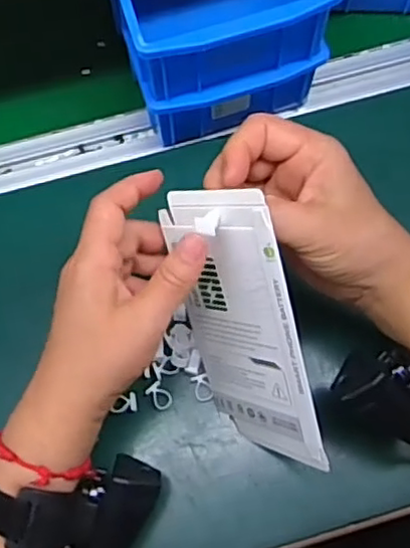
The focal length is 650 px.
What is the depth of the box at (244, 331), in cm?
37.9
